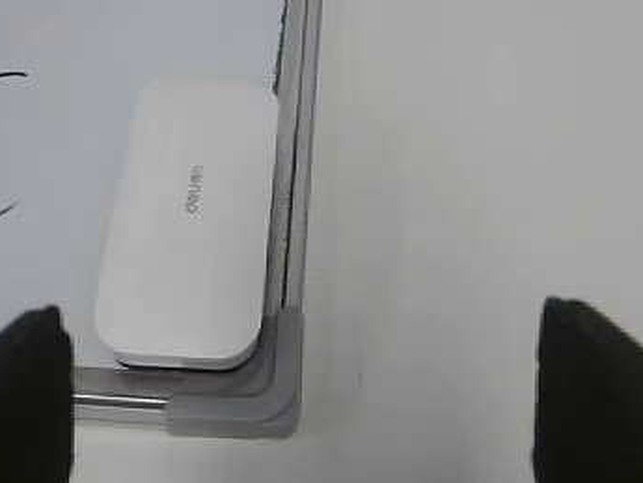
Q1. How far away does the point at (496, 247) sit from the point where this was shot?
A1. 15.7 inches.

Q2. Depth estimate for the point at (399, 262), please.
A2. 15.4 inches.

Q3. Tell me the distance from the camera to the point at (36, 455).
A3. 4.2 inches.

